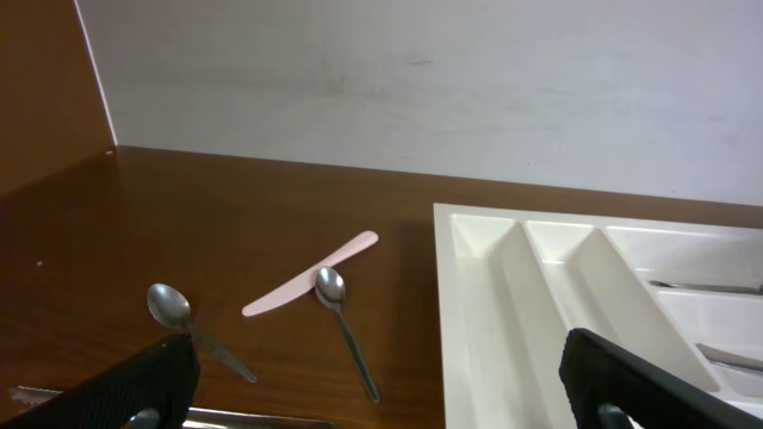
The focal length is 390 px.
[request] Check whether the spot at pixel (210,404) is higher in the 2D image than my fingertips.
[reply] no
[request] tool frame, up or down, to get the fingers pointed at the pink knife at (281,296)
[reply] down
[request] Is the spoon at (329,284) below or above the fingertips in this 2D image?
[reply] above
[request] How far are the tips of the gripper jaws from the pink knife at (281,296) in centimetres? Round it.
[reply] 28
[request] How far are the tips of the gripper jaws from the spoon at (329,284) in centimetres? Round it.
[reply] 26
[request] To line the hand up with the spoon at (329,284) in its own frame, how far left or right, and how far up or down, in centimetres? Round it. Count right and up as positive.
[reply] (-5, -14)
